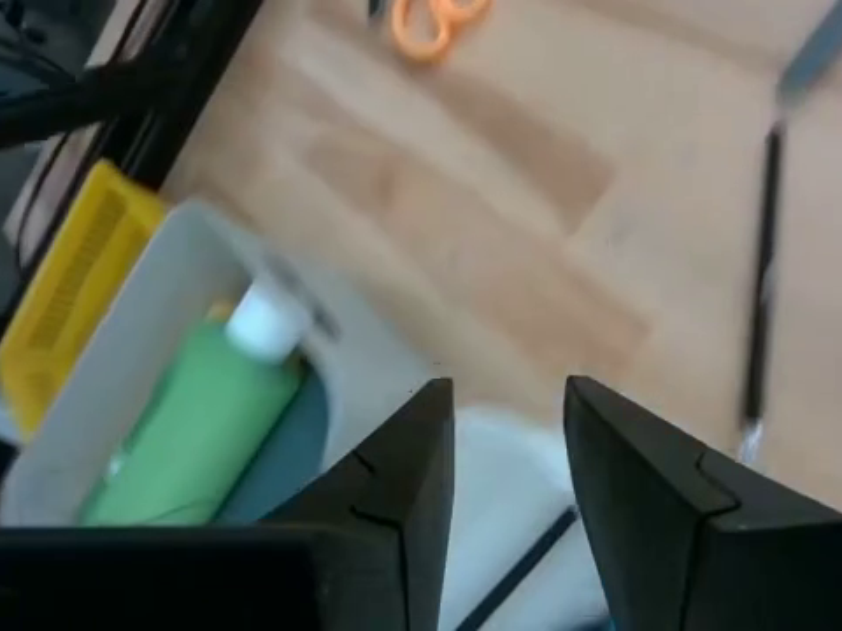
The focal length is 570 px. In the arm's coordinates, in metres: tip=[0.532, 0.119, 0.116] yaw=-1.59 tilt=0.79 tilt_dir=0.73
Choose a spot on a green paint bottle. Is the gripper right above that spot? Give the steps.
Green paint bottle: pixel (197, 421)
Going straight down, the gripper lands at: (679, 418)
Offset right in the picture ≈ -0.154 m
Offset up in the picture ≈ -0.003 m
Picture right, in the arm's axes = (cos(yaw), sin(yaw)) = (cos(-1.59), sin(-1.59)) = (-0.019, -1.000)
Picture up, in the arm's axes = (-sin(yaw), cos(yaw)) = (1.000, -0.019)
Move = offset right * picture right + offset up * picture up = -0.154 * (-0.019, -1.000) + (-0.003) * (1.000, -0.019) = (0.000, 0.154) m
Target = tip + move = (0.532, 0.119) + (0.000, 0.154) = (0.532, 0.273) m
Length of the move = sqrt(0.000^2 + 0.154^2) = 0.154 m
Lined up (within 0.02 m)? 0.154 >= 0.02, so no
